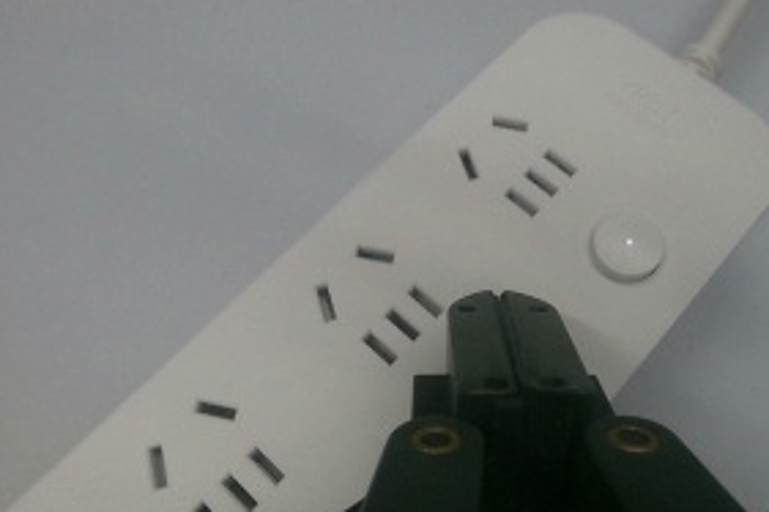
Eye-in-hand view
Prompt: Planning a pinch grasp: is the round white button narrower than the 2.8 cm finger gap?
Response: Yes.

